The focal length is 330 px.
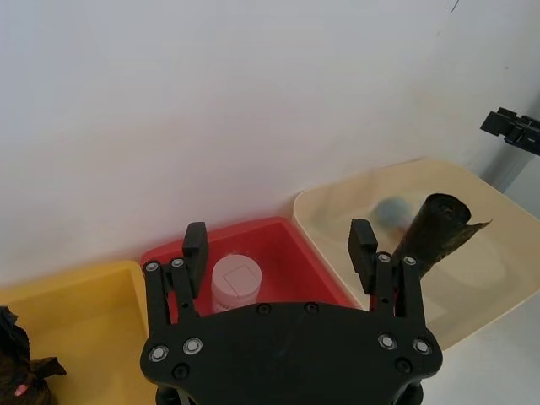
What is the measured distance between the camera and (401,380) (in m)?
0.095

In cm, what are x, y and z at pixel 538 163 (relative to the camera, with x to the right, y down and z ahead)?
(70.7, -10.6, 86.3)

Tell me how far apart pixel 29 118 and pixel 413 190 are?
1.927 feet

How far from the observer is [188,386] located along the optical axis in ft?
0.308

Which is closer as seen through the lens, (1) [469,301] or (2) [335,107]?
(2) [335,107]

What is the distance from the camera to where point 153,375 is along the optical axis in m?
0.099

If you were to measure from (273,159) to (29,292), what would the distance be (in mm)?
272

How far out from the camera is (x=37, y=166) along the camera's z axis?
238mm

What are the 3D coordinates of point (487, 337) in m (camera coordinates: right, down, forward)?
(0.314, 0.192, 0.474)

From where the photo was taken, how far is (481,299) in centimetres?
51.8

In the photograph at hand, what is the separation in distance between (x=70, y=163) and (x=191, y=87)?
111 mm

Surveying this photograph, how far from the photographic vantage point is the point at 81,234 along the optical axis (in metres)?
0.294

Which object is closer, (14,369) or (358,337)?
(358,337)

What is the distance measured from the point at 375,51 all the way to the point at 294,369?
36.7cm

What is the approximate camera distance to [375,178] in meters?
0.546

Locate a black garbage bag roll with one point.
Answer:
(436,229)

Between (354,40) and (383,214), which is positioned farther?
(383,214)

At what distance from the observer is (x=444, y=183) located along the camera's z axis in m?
0.623
